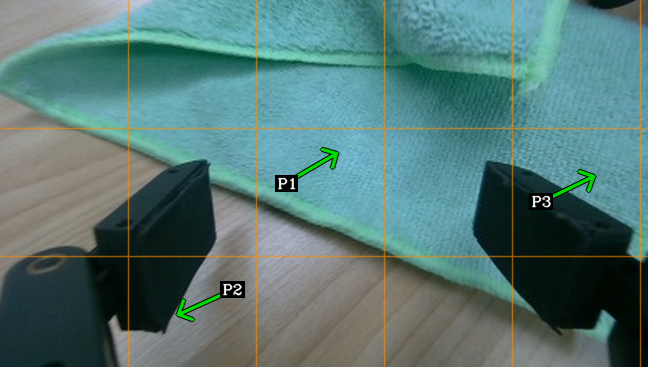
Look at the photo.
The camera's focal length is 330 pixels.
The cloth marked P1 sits 12.5 cm from the camera.
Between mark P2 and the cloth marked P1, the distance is 7.8 cm.
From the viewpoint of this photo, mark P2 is 10.9 cm away.
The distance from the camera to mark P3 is 12.1 cm.
